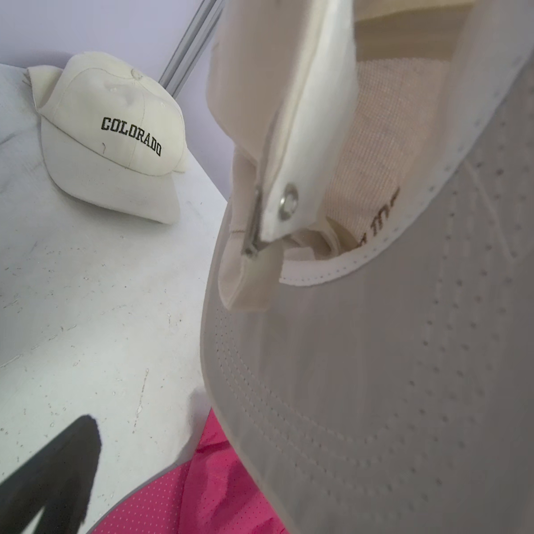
Forward distance along the gripper's pointing direction, fingertips to the cap at [113, 132]?
1) 339 millimetres 2) 225 millimetres
1
Work out how far left or right the cap at [113, 132] is from the claw.
1) right by 170 millimetres 2) left by 170 millimetres
2
Up or down from the gripper's aim in the wrist cam: how far to the cap at [113, 132]?
1) down by 56 millimetres 2) up by 56 millimetres
2
